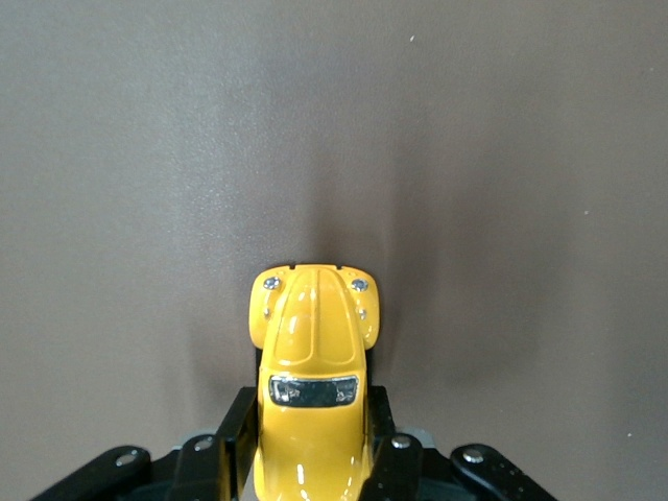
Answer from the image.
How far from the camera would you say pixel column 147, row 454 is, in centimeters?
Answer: 11.1 centimeters
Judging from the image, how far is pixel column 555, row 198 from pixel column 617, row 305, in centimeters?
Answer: 5.4 centimeters
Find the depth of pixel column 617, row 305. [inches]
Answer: 6.6 inches
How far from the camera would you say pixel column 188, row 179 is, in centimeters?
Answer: 15.1 centimeters
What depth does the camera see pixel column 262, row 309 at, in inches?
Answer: 5.6 inches
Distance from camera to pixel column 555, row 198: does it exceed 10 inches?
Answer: no
